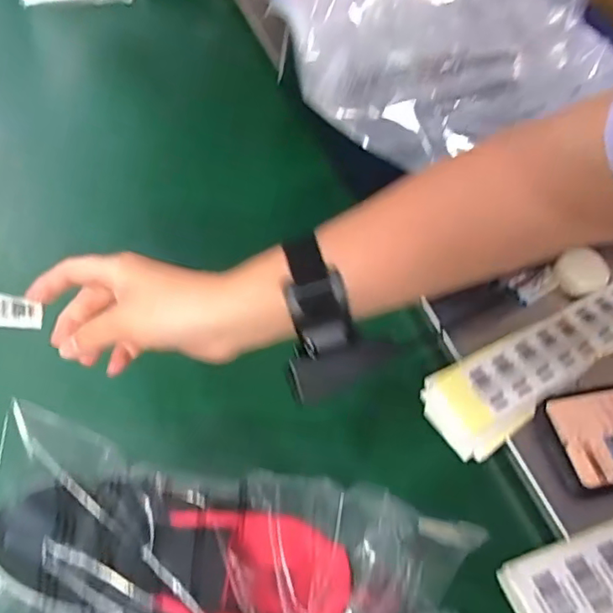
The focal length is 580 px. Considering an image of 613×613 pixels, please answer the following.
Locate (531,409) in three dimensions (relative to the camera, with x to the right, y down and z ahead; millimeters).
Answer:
(185, 86, 491)

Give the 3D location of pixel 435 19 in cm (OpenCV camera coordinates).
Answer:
(12.5, -28.0, 56.9)

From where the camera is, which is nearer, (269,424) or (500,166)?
(500,166)

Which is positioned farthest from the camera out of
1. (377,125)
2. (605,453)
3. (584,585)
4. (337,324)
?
(377,125)

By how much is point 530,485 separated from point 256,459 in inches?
8.81

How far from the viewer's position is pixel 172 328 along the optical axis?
1.150ft

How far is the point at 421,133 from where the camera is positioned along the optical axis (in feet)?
1.661

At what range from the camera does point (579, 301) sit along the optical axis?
0.558 meters

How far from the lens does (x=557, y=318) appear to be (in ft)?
1.753

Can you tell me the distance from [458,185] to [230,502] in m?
0.263

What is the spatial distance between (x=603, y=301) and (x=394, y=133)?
9.87 inches

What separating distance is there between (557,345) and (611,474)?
0.112 m

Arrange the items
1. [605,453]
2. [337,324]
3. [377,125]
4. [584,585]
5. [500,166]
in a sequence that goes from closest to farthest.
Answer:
[500,166], [337,324], [584,585], [605,453], [377,125]

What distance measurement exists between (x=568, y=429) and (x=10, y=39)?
808 mm

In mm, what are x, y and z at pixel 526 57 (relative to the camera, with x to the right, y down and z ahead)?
(218, -249, 588)

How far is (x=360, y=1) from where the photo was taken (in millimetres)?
587

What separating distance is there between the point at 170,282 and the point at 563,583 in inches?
13.25

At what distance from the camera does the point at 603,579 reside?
0.409 meters

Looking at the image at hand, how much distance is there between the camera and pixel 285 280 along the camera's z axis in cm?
34.9

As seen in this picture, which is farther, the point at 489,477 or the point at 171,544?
the point at 489,477

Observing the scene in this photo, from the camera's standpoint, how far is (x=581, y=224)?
0.335 metres

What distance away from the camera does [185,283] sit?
35.9 cm

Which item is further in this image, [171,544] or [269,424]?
[269,424]
